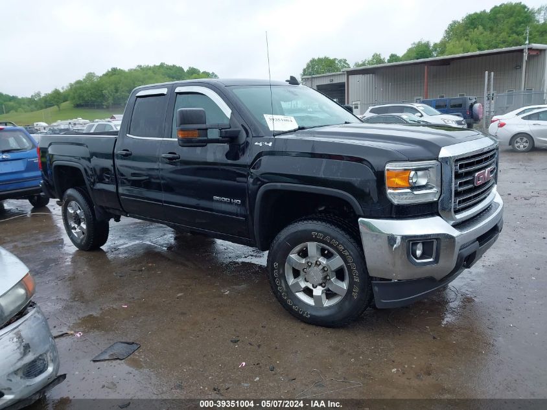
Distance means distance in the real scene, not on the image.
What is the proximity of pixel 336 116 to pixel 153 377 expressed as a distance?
298 cm

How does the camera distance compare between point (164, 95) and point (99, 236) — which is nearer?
point (164, 95)

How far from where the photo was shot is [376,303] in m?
3.34

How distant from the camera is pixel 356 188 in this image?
324 cm

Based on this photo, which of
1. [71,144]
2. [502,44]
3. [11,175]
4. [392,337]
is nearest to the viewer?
[392,337]

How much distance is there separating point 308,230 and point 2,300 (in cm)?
205

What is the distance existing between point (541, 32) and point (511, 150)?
78.5 metres

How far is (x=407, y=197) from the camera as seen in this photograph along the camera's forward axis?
3.13 metres

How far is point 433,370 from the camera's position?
309 centimetres

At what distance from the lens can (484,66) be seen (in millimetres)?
33894

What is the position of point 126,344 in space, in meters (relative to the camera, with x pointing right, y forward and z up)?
(-1.14, 3.59, -1.09)

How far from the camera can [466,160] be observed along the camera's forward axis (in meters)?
3.41

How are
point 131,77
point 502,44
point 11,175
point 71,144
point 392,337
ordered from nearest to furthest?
point 392,337
point 71,144
point 11,175
point 131,77
point 502,44

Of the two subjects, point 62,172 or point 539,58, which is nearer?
point 62,172

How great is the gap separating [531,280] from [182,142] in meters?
3.57

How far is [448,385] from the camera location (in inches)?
115

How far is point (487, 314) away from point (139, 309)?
9.96 feet

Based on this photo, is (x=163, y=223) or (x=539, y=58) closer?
(x=163, y=223)

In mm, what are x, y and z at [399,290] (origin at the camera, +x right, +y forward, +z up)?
(901, 3288, -611)

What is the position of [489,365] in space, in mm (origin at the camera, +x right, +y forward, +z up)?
(1460, 3108, -1086)

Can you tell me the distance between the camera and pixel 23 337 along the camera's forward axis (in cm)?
251

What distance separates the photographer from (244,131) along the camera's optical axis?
12.9 ft

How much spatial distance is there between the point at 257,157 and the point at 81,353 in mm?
2043
